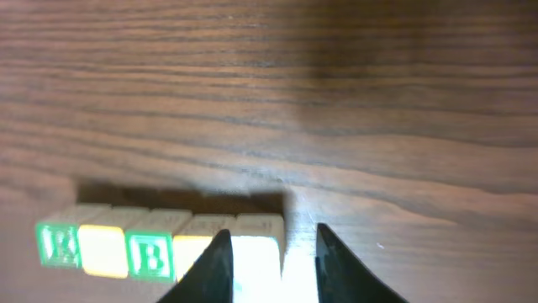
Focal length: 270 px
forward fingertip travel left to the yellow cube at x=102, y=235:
5.2 cm
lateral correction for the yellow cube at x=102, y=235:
left
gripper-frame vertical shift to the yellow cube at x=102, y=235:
down: 4.1 cm
